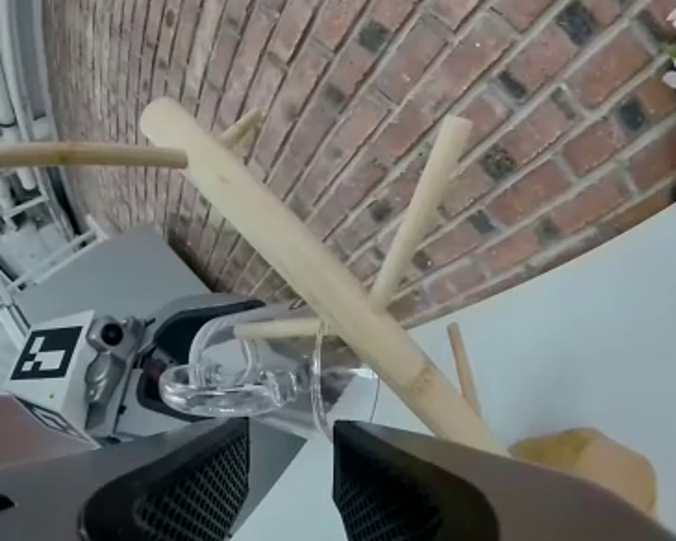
Q1. Taking 1 inch as the threshold, is pixel (432, 445) beyond it from the camera?
A1. yes

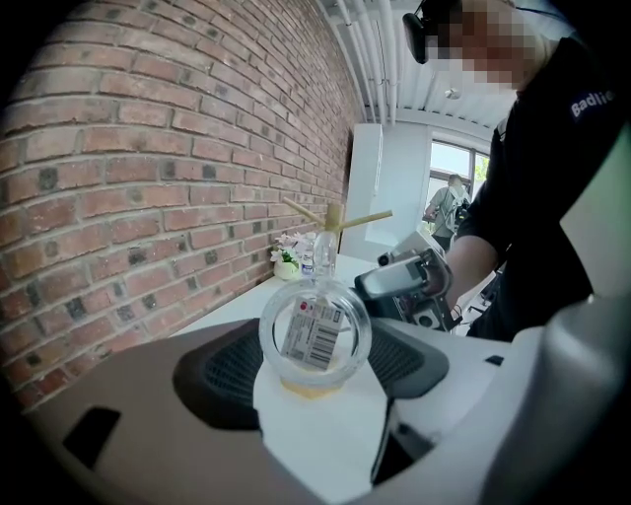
Q2. Taking 11 inches as the threshold, is pixel (223, 169) beyond it from the camera?
A2. yes

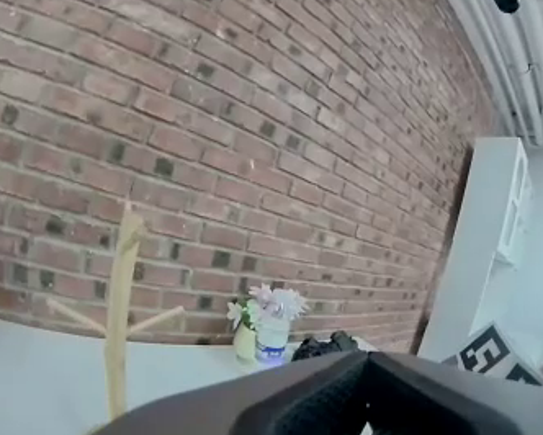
Q3. Taking 17 inches as the threshold, is pixel (432, 100) beyond it from the camera?
A3. yes

